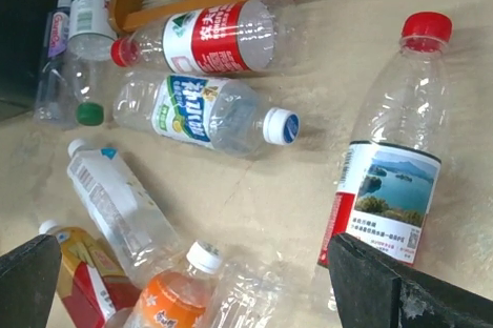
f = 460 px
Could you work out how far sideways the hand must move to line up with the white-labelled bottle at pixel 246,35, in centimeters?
Just about 4.4 centimeters to the right.
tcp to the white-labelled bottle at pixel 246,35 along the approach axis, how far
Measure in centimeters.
26.8 centimeters ahead.
